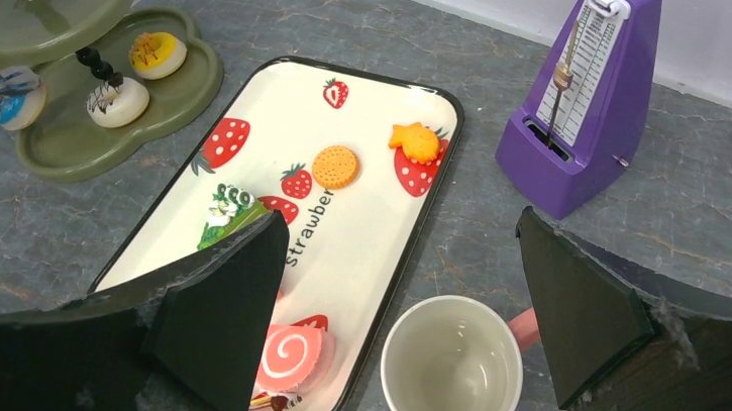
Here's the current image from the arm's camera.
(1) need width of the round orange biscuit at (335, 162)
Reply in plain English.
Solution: Looks like 47 mm.
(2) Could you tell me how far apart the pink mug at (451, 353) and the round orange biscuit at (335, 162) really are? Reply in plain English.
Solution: That's roughly 222 mm.
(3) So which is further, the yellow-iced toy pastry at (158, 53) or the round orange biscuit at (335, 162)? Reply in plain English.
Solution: The farther one is the yellow-iced toy pastry.
